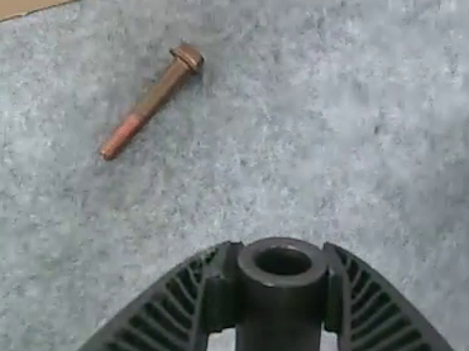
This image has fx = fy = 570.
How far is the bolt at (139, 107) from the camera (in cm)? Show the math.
True span ≈ 7.2 cm
Edges: (101, 147), (196, 49)
Span in pixels = √((196 - 101)² + (147 - 49)²) = 136 px
Distance from the camera = focal length × true span / span in pixels = 570 × 7.2 / 136 = 30.2 cm
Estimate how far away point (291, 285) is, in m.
0.117
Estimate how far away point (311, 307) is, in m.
0.122
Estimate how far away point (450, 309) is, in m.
0.257
